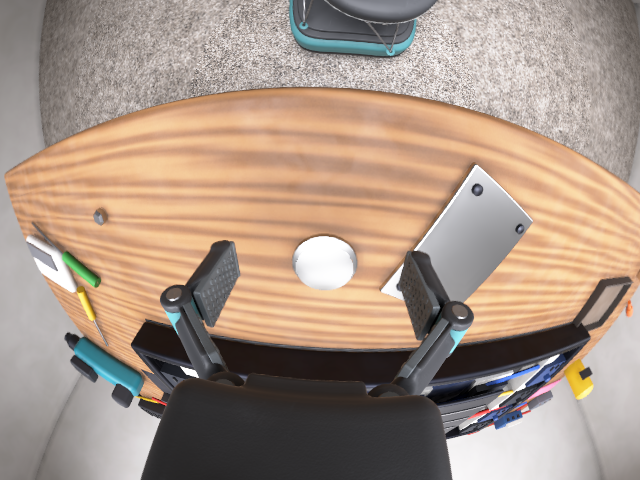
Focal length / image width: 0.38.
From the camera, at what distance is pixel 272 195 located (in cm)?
21.6

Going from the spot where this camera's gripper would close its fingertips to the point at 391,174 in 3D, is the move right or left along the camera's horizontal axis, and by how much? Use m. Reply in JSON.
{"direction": "right", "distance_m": 0.063}

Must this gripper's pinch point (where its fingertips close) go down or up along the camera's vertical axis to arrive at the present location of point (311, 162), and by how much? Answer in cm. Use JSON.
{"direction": "up", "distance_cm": 7.9}

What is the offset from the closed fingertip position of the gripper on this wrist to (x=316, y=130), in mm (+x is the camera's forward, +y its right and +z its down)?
(48, -3, -103)

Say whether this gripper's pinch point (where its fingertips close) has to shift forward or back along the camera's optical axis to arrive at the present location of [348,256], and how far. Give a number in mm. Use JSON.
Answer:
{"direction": "forward", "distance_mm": 96}

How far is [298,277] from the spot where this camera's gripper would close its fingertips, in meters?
0.127

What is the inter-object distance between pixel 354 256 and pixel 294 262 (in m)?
0.061

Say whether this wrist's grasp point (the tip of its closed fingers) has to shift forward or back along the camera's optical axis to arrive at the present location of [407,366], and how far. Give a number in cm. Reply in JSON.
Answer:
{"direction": "back", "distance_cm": 6.8}

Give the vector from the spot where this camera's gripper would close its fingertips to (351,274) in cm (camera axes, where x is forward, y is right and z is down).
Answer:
(10.7, 3.2, 2.2)

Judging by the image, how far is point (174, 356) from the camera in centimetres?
29.4

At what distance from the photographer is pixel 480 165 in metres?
0.186

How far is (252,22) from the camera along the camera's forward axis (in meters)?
0.629

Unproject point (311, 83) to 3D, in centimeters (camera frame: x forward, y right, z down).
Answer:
(76.6, -3.1, -58.0)

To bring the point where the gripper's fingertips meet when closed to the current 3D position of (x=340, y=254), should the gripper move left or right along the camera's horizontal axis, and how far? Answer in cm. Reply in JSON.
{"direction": "right", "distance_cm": 2.0}

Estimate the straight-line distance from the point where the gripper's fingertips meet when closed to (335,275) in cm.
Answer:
11.2

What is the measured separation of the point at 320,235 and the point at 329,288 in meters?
0.061

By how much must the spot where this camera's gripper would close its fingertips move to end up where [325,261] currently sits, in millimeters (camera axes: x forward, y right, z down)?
(100, 6, 8)

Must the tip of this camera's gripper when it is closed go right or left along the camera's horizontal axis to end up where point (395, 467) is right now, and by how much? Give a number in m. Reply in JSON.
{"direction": "right", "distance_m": 0.016}

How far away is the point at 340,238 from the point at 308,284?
6.1 cm

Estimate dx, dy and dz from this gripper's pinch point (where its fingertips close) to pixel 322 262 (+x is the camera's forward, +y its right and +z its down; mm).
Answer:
(101, 3, 9)
